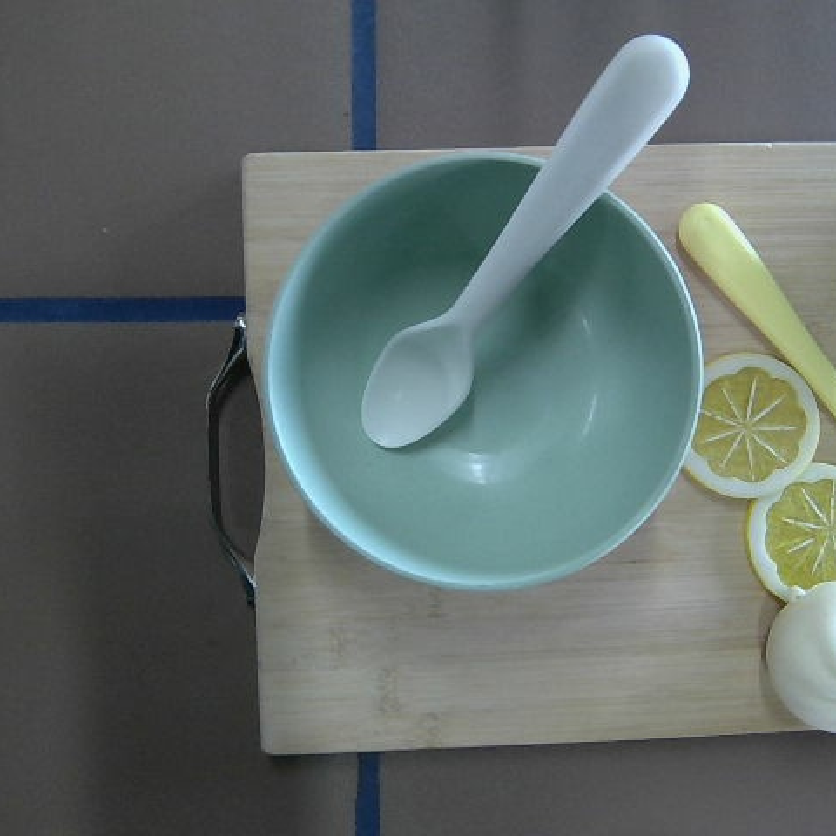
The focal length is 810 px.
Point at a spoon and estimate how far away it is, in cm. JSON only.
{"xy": [420, 382], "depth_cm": 28.4}
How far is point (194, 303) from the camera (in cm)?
33.0
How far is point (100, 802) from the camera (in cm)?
33.2
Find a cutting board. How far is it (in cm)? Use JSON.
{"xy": [636, 648], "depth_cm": 32.4}
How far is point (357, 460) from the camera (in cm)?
28.3
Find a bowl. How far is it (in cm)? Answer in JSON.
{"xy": [559, 453], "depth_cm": 28.8}
